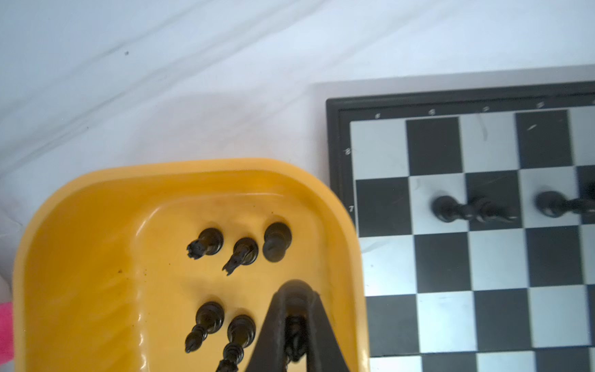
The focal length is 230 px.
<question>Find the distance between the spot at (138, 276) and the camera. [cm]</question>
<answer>about 16.9 cm</answer>
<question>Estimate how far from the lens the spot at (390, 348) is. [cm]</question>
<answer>about 15.3 cm</answer>
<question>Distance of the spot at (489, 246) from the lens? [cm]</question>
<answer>about 15.0 cm</answer>
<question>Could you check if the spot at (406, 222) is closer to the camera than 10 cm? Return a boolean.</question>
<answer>false</answer>
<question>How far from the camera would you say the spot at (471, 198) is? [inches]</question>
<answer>about 5.9 in</answer>
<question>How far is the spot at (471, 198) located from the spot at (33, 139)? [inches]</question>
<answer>about 12.6 in</answer>
